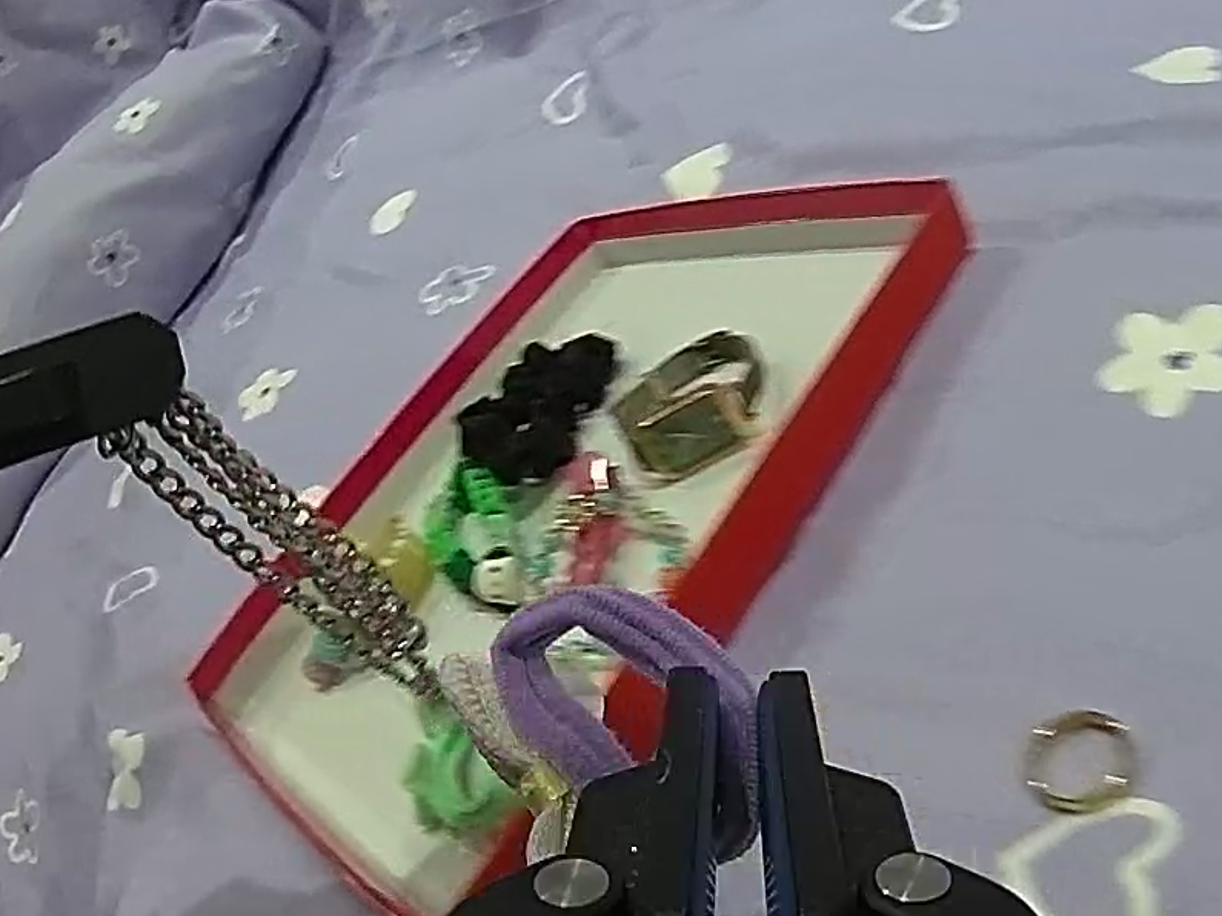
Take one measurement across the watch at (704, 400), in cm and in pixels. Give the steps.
Real size ≈ 5.2 cm
Endpoints: (629, 444), (763, 367)
Apparent size = sqrt((763 - 629)^2 + (444 - 367)^2) = 155 px
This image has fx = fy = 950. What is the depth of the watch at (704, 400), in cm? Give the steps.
Depth = focal length * real size / apparent size = 950 * 5.2 / 155 = 31.9 cm
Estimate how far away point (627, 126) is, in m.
0.511
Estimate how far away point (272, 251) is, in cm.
66.3
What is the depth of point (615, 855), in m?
0.086
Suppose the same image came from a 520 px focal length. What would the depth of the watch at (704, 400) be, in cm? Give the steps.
Depth = focal length * real size / apparent size = 520 * 5.2 / 155 = 17.4 cm
